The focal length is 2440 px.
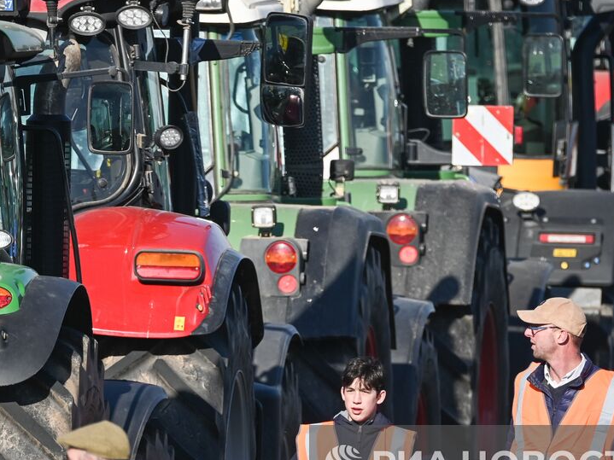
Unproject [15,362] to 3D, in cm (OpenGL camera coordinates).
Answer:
(-85, -39, -712)

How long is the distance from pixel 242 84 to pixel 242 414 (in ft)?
7.88

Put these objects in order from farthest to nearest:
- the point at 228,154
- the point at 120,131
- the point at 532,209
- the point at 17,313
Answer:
the point at 532,209, the point at 228,154, the point at 120,131, the point at 17,313

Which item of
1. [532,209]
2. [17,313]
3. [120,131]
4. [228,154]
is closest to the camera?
[17,313]

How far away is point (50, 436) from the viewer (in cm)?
720

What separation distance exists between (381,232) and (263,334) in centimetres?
156

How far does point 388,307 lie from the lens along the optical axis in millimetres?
11220

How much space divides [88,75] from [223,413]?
1302mm

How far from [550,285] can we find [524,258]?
21cm

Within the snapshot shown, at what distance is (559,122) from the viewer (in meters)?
14.2

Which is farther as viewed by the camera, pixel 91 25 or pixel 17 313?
pixel 91 25

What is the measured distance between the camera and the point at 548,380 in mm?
8018

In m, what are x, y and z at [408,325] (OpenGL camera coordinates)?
(0.48, -0.45, -11.46)

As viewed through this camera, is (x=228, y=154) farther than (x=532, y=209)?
No

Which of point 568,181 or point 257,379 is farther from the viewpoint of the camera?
point 568,181

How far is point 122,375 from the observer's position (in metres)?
8.77

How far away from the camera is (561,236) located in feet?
44.8

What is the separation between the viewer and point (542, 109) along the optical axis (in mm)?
14097

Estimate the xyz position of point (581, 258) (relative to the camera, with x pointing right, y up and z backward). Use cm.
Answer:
(152, -16, -1348)

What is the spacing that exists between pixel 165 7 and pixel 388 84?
3020 millimetres

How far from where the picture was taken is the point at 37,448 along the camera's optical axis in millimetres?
7188

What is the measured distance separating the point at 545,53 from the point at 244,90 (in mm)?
2495

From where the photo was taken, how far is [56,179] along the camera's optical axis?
839 centimetres
